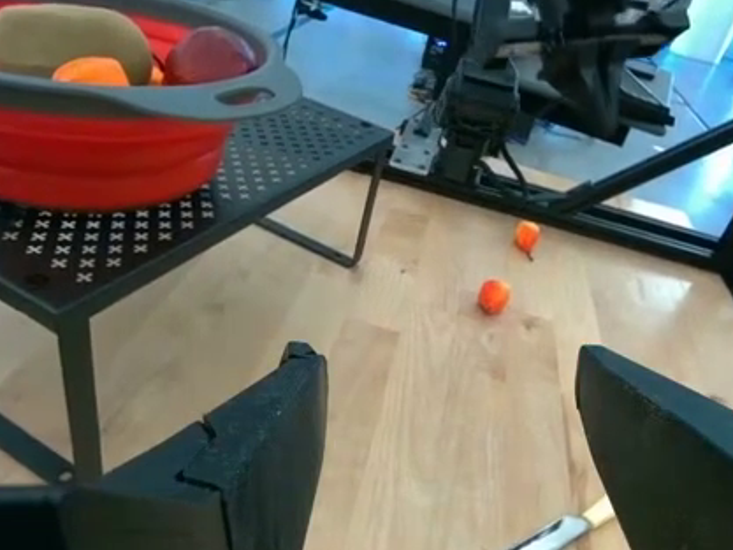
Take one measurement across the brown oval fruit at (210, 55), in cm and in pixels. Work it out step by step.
True size ≈ 4.2 cm
Opposite edges: (167, 55), (254, 55)
Apparent size = 254 - 167 = 87 px
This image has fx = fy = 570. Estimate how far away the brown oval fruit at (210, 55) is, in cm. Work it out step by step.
Distance = focal length × true size / apparent size = 570 × 4.2 / 87 = 27.5 cm
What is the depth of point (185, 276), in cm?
48.3
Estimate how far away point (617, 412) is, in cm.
9.0
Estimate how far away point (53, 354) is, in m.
0.38
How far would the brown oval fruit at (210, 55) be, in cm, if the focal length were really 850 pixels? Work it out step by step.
Distance = focal length × true size / apparent size = 850 × 4.2 / 87 = 41.0 cm
